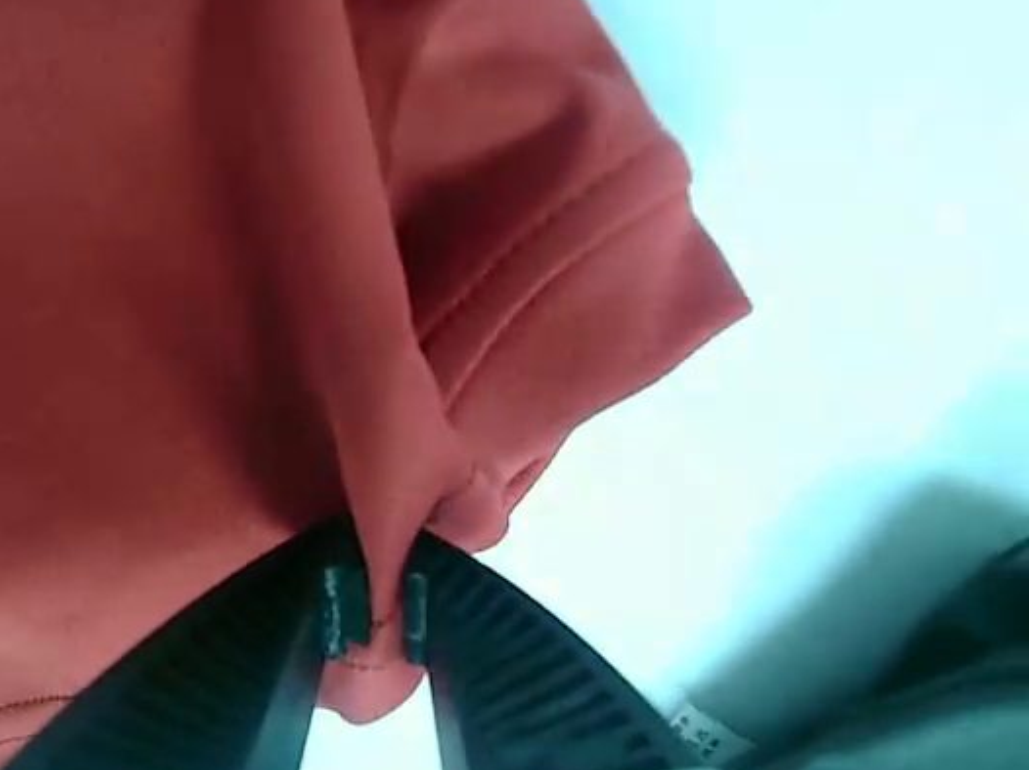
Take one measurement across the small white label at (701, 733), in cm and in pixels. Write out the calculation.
Physical size ≈ 1.5 cm
Opposite edges: (673, 716), (738, 757)
Size in the image = √((738 − 673)² + (757 − 716)²) = 77 px
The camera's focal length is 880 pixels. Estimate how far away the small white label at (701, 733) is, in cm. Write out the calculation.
Distance from the camera = focal length × physical size ÷ size in the image = 880 × 1.5 ÷ 77 = 17.1 cm
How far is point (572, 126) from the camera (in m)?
0.114
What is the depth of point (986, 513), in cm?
14.9
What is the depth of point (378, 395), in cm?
12.3
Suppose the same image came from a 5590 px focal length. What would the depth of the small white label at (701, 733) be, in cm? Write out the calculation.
Distance from the camera = focal length × physical size ÷ size in the image = 5590 × 1.5 ÷ 77 = 108.9 cm
